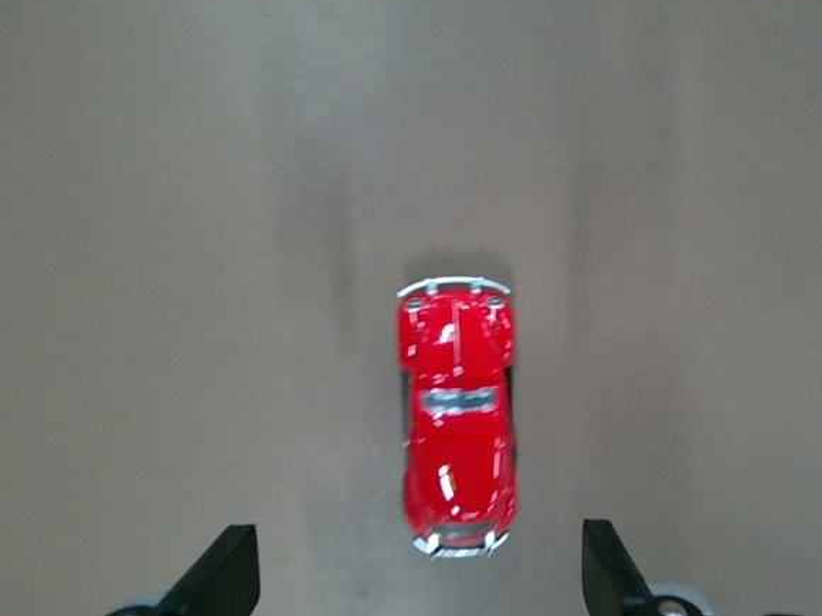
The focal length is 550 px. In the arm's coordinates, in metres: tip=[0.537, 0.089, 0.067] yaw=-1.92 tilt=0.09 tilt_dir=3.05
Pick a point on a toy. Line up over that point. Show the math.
Toy: pixel (458, 422)
Where the gripper would land: (427, 474)
Offset right in the picture ≈ 0.012 m
Offset up in the picture ≈ 0.020 m
Picture right, in the arm's axes = (cos(yaw), sin(yaw)) = (cos(-1.92), sin(-1.92)) = (-0.342, -0.940)
Picture up, in the arm's axes = (-sin(yaw), cos(yaw)) = (0.940, -0.342)
Move = offset right × picture right + offset up × picture up = 0.012 × (-0.342, -0.940) + 0.020 × (0.940, -0.342) = (0.015, -0.018) m
Target = tip + move = (0.537, 0.089) + (0.015, -0.018) = (0.552, 0.071) m
Distance to move = √(0.015² + (-0.018)²) = 0.023 m
Lined up before moving (within 0.02 m)? 0.023 ≥ 0.02, so no
